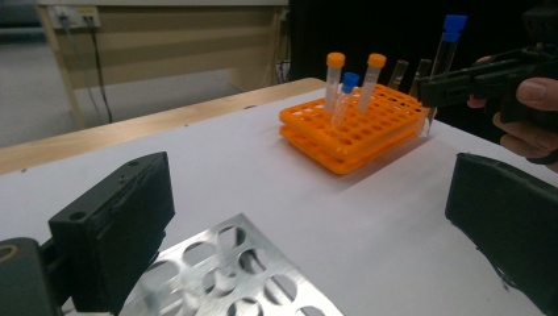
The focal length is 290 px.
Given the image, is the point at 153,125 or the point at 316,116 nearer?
the point at 316,116

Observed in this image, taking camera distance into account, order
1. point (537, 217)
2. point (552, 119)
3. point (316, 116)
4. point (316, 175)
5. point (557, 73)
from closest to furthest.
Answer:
point (537, 217)
point (557, 73)
point (552, 119)
point (316, 175)
point (316, 116)

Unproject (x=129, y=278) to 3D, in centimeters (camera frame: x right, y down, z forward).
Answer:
(-3.6, 3.0, 6.9)

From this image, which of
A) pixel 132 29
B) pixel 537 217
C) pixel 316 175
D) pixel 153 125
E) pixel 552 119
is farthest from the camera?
pixel 132 29

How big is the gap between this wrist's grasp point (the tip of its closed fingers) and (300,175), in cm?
25.4

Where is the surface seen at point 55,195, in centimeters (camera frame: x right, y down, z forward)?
(-23.5, 4.0, 29.8)

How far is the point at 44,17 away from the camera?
3.728 feet

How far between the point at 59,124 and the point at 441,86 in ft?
6.633

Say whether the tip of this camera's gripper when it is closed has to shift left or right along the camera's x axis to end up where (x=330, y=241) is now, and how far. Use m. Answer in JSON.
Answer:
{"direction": "right", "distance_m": 0.042}

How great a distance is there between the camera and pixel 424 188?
360 millimetres

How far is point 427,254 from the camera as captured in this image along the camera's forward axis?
276 millimetres

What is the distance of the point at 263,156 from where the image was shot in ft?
1.286

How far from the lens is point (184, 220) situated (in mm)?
287

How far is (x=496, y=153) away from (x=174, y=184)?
18.92 inches

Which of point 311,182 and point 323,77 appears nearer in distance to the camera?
point 311,182

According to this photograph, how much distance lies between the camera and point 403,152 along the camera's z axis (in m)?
0.431

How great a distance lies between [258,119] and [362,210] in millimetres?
238

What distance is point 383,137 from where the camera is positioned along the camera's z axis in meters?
0.377

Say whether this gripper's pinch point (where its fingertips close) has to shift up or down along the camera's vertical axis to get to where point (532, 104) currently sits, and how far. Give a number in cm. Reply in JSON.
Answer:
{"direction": "up", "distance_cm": 4.6}

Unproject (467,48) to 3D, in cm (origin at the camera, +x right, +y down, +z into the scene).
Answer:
(62.8, -36.4, 93.9)

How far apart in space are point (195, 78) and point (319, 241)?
237.6 cm

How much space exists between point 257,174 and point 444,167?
265 millimetres

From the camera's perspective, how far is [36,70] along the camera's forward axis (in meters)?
2.362

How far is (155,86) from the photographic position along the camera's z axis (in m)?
2.201

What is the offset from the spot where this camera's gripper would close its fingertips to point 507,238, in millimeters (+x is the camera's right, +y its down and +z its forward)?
(50, 19, -37)

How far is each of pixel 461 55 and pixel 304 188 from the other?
36.80 inches

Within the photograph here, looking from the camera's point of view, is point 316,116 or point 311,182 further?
point 316,116
